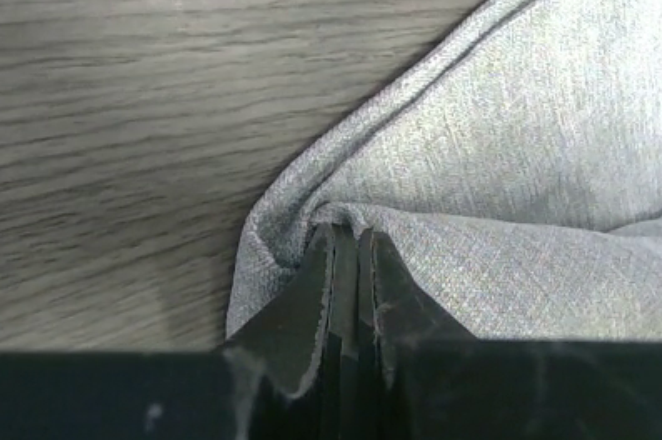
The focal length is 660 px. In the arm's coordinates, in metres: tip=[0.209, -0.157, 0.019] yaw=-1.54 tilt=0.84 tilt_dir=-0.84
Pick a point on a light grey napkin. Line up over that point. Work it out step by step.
Light grey napkin: pixel (544, 169)
Where the gripper would land: (328, 225)
Offset right in the image ≈ 0.084 m
Offset up in the image ≈ -0.008 m (measured in the arm's xy plane; from this camera angle, the point appears above the landing spot)
Image right, in the arm's axes = (cos(yaw), sin(yaw)) = (cos(-1.54), sin(-1.54)) = (0.031, -1.000)
Image up, in the arm's axes = (-sin(yaw), cos(yaw)) = (1.000, 0.031)
Move = offset right × image right + offset up × image up = 0.084 × (0.031, -1.000) + (-0.008) × (1.000, 0.031) = (-0.005, -0.084) m
Target = tip + move = (0.209, -0.157) + (-0.005, -0.084) = (0.204, -0.241) m
Distance to move = √((-0.005)² + (-0.084)²) = 0.084 m
Already lined up (within 0.02 m)? 0.084 ≥ 0.02, so no
